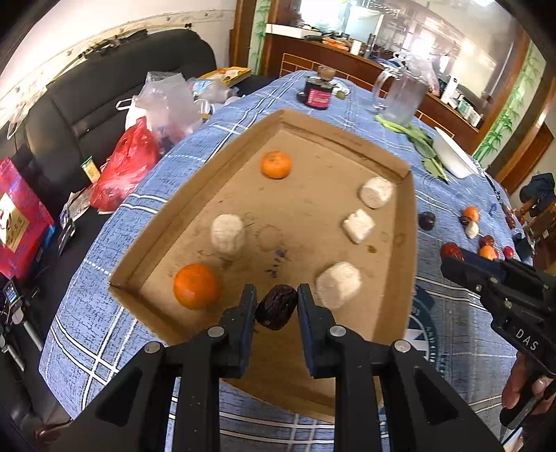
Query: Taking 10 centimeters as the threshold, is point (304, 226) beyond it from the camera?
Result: yes
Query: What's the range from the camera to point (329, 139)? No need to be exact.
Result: 28 centimeters or so.
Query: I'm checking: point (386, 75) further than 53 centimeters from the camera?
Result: no
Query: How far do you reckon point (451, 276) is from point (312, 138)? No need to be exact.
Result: Looks like 25 centimeters.
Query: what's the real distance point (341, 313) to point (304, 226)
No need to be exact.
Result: ~9 centimeters
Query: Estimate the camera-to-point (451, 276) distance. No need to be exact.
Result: Roughly 12 centimeters from the viewpoint.
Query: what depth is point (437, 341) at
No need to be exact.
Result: Roughly 16 centimeters from the viewpoint.
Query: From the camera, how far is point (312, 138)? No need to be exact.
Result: Point (312, 138) sits about 29 centimeters away.
